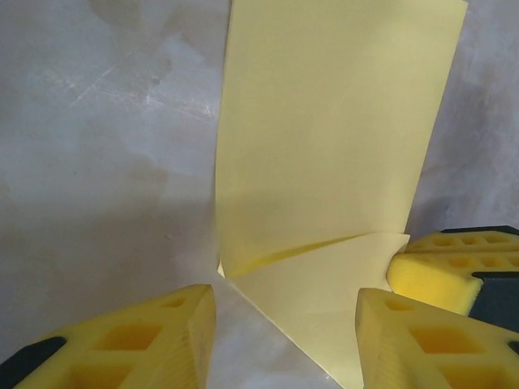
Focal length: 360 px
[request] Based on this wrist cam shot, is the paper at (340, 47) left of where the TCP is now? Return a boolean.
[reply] false
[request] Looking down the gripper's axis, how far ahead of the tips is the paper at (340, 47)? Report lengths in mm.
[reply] 54 mm
